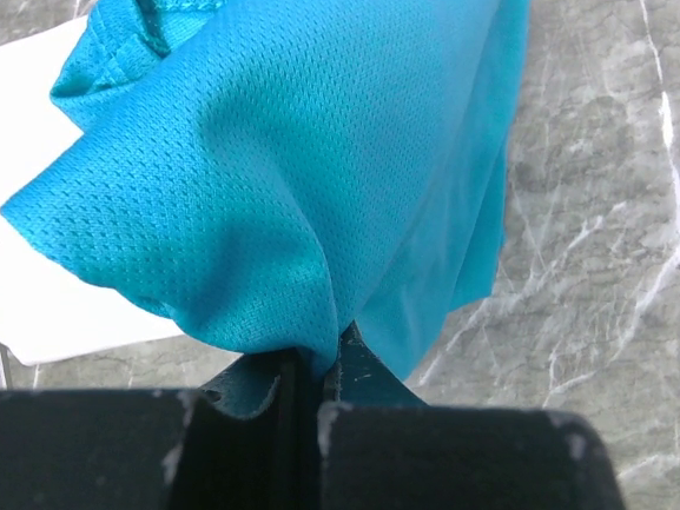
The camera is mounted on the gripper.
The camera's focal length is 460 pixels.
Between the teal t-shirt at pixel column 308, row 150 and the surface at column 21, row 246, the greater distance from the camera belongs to the surface at column 21, row 246.
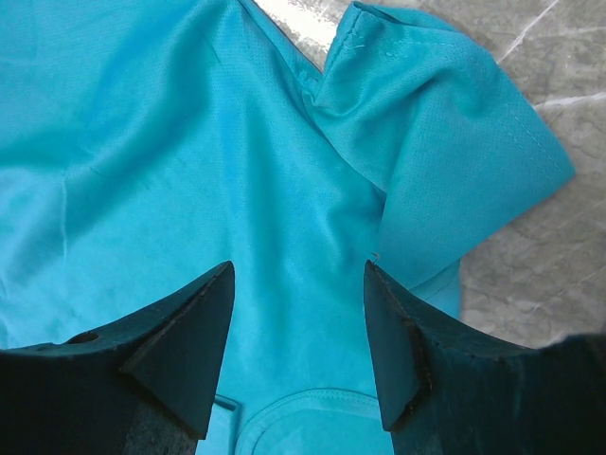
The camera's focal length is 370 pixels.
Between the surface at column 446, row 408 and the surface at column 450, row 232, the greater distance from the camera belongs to the surface at column 450, row 232.
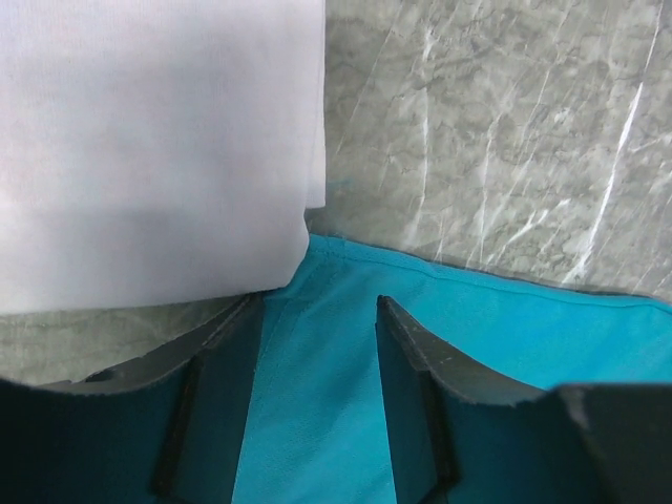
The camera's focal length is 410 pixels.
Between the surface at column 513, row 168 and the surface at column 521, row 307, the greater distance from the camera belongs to the surface at column 521, row 307.
